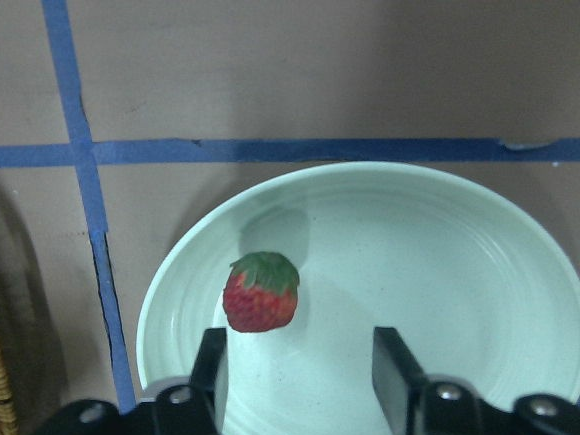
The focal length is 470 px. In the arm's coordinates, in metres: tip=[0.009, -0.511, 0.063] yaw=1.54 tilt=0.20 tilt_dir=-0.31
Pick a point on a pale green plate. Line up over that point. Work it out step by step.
Pale green plate: at (412, 249)
Spot straight below the gripper: (302, 284)
Offset right in the image ≈ 0.047 m
Offset up in the image ≈ 0.014 m
Image right, in the arm's axes = (cos(yaw), sin(yaw)) = (cos(1.54), sin(1.54)) = (0.031, 1.000)
Image up, in the arm's axes = (-sin(yaw), cos(yaw)) = (-1.000, 0.031)
Move = offset right × image right + offset up × image up = 0.047 × (0.031, 1.000) + 0.014 × (-1.000, 0.031) = (-0.013, 0.047) m
Target = tip + move = (0.009, -0.511) + (-0.013, 0.047) = (-0.004, -0.464) m
Length of the move = √((-0.013)² + 0.047²) = 0.049 m
Lined up already (within 0.02 m)? 0.049 ≥ 0.02, so no
